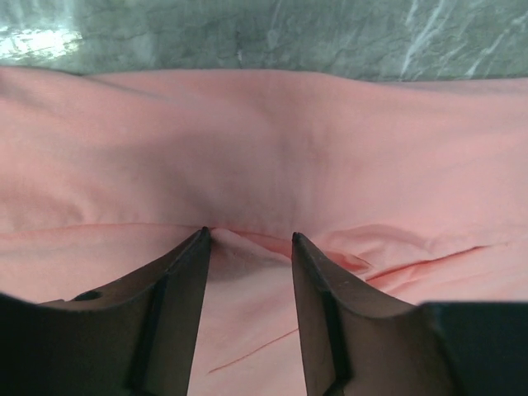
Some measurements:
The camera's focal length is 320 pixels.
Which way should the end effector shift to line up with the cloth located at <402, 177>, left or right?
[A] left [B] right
B
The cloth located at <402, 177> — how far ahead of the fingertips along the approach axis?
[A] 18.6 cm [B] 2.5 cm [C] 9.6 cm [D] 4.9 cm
D
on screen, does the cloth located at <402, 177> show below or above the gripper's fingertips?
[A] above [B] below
A
